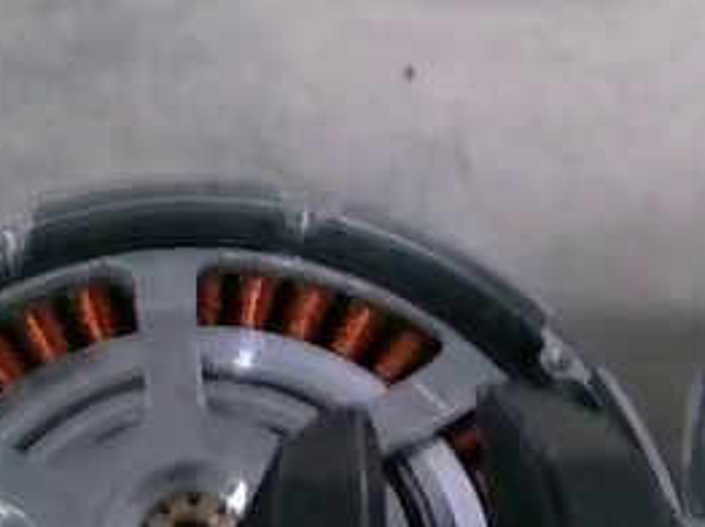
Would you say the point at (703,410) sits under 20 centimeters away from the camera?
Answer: yes
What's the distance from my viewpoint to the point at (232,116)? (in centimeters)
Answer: approximately 16.8 centimeters
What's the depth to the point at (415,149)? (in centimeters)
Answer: approximately 16.7 centimeters
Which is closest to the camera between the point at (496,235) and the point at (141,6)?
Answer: the point at (496,235)
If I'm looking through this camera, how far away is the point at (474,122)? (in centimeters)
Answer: approximately 17.1 centimeters
